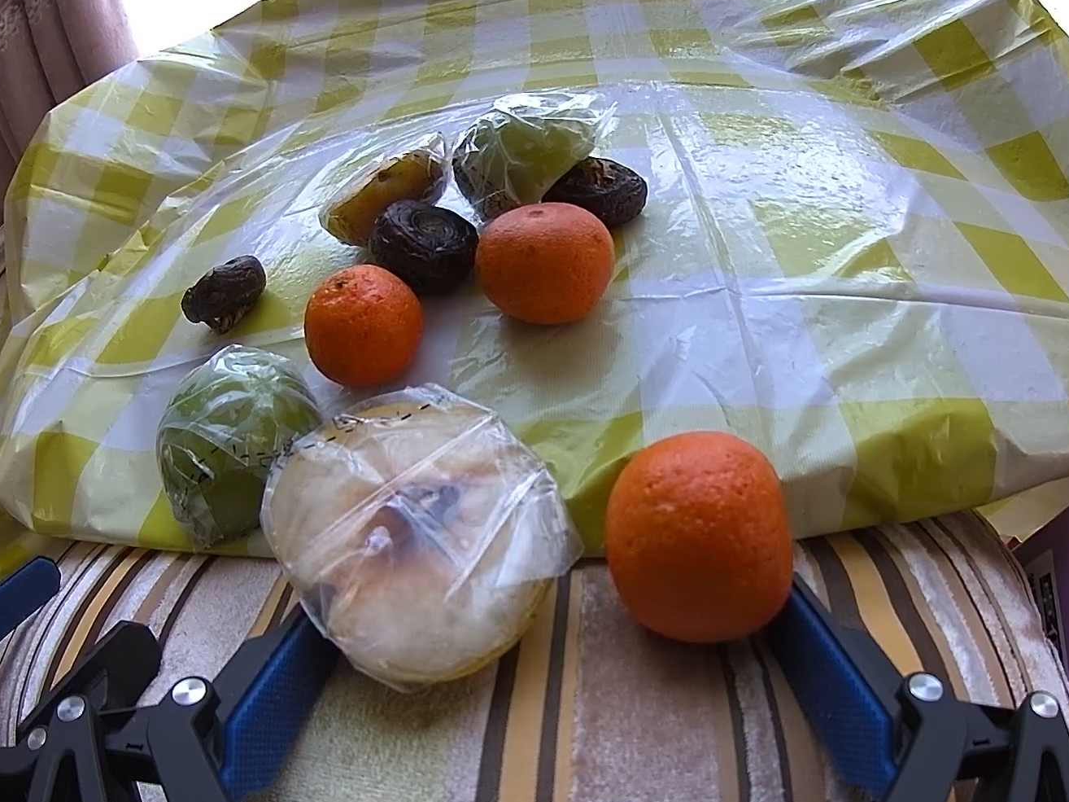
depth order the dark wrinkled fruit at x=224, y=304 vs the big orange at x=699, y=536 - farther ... The dark wrinkled fruit.
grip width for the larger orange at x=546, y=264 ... 4.1 cm.
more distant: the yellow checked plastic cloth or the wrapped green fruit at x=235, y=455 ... The yellow checked plastic cloth.
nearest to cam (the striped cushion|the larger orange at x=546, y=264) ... The striped cushion.
